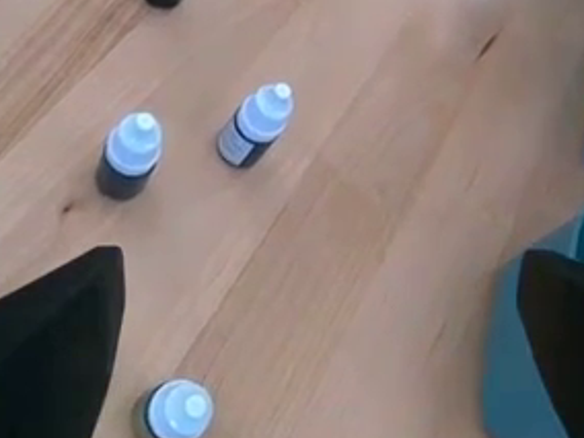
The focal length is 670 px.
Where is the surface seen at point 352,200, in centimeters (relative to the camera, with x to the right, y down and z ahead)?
(2.5, -0.8, 28.6)

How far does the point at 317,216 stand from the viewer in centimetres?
27.7

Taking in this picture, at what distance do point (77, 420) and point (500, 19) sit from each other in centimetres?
33.9

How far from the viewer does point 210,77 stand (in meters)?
0.279

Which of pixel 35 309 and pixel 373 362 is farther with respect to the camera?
pixel 373 362

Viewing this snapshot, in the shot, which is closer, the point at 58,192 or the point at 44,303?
the point at 44,303

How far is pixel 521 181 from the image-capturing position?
0.328 m

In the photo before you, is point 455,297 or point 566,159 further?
point 566,159

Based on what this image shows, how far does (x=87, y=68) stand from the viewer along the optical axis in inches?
10.16

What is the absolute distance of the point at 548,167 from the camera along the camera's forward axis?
1.110 ft

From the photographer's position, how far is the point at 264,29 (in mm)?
298

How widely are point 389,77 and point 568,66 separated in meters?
0.121

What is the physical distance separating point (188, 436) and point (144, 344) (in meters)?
0.049

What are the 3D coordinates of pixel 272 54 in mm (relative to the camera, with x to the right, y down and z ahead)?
(-9, -74, 295)

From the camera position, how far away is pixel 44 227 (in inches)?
9.13

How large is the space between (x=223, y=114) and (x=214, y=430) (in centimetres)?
12.3

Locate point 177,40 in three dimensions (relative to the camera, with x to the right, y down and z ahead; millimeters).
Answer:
(-49, -77, 279)

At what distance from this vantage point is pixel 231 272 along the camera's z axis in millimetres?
254

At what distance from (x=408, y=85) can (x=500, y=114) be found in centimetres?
5.4

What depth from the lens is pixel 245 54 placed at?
290 mm

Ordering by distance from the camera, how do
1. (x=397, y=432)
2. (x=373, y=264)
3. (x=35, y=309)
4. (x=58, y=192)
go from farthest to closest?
(x=373, y=264)
(x=397, y=432)
(x=58, y=192)
(x=35, y=309)

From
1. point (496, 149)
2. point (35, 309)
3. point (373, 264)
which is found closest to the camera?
point (35, 309)

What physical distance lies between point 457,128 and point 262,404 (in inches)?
6.42
